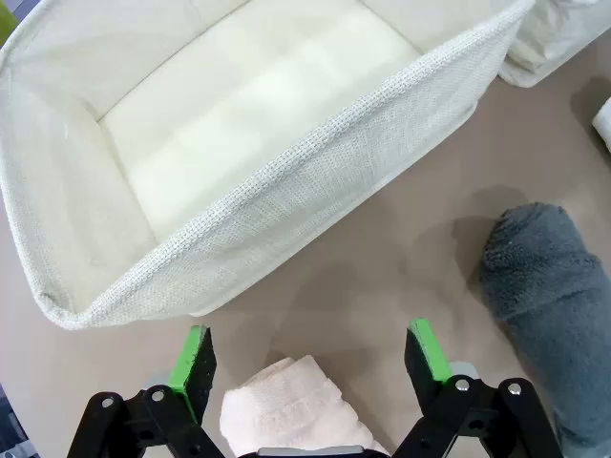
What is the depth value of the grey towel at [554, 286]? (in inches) 6.1 in
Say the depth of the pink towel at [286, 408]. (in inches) 6.8 in
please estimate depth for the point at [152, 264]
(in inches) 4.5 in
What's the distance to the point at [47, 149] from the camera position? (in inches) 7.1 in
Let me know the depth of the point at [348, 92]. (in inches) 9.9 in
